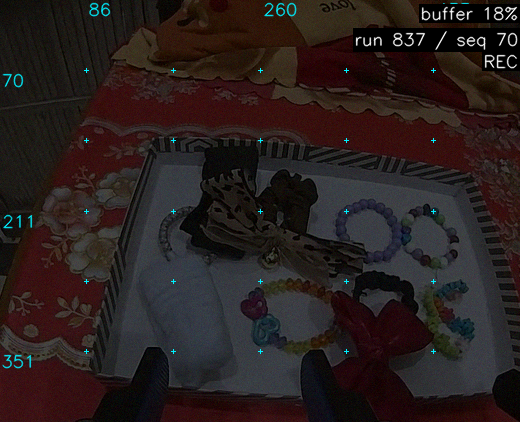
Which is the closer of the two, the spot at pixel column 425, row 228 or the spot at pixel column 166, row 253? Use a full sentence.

Looking at the spot at pixel column 425, row 228 and the spot at pixel column 166, row 253, the camera sits closer to the spot at pixel column 166, row 253.

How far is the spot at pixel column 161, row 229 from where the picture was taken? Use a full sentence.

The scene depth at the spot at pixel column 161, row 229 is 303 mm.

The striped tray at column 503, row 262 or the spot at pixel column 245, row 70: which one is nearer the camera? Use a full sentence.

Measured from the camera, the closer of the striped tray at column 503, row 262 and the spot at pixel column 245, row 70 is the striped tray at column 503, row 262.

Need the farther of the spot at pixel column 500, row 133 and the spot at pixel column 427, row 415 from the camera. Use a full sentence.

Of the spot at pixel column 500, row 133 and the spot at pixel column 427, row 415, the one with the larger depth is the spot at pixel column 500, row 133.

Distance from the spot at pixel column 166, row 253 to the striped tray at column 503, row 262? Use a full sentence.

Going straight from the striped tray at column 503, row 262 to the spot at pixel column 166, row 253 covers 298 mm.

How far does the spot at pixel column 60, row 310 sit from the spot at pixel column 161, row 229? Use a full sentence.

The distance separating the spot at pixel column 161, row 229 and the spot at pixel column 60, row 310 is roughly 107 mm.

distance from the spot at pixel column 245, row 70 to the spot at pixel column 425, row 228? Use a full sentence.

A string stretched from the spot at pixel column 245, row 70 to the spot at pixel column 425, row 228 would measure 304 mm.

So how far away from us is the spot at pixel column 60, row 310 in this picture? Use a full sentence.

From where the picture was taken, the spot at pixel column 60, row 310 is about 259 mm away.

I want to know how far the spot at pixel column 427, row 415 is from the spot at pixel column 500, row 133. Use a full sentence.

Measured point to point, the spot at pixel column 427, row 415 and the spot at pixel column 500, row 133 are 459 mm apart.

